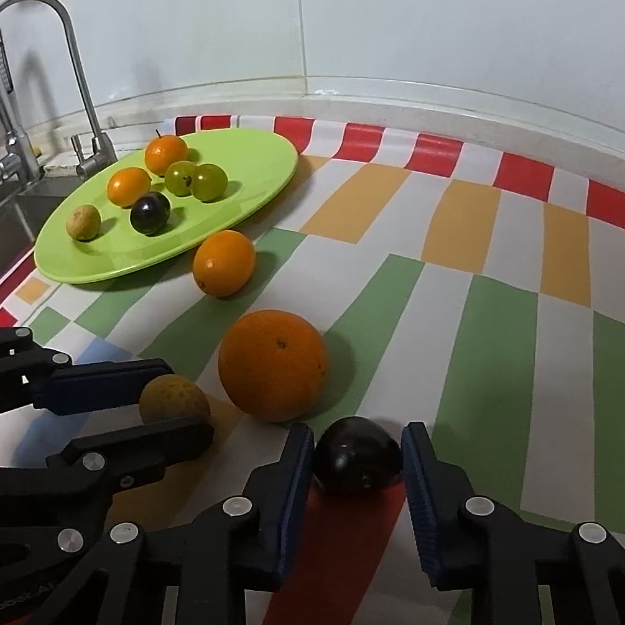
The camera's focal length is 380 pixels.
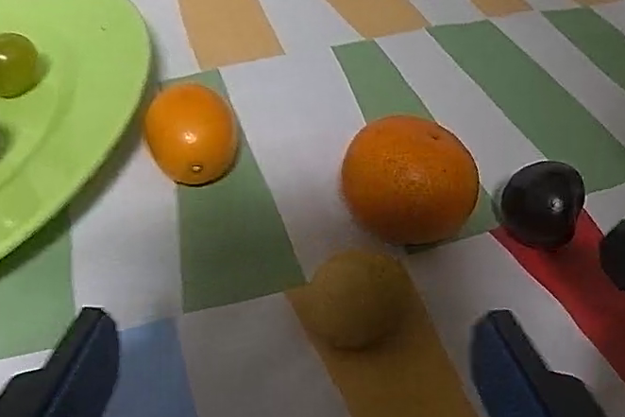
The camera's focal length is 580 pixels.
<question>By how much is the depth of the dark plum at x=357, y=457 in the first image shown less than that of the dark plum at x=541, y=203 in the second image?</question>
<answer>5.2 cm</answer>
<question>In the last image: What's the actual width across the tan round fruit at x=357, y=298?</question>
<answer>about 3.1 cm</answer>
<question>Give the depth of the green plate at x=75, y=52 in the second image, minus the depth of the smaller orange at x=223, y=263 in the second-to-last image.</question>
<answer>6.7 cm</answer>
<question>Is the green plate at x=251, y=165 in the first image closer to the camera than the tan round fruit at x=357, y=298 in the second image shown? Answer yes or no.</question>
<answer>no</answer>
